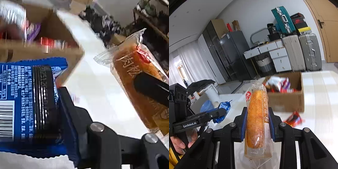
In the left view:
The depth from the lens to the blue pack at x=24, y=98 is 11 centimetres.
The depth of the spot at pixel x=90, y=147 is 8 centimetres.
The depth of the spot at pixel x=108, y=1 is 315 centimetres.
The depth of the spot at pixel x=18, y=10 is 39 centimetres.
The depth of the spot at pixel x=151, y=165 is 7 centimetres.
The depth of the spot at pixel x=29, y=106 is 11 centimetres.
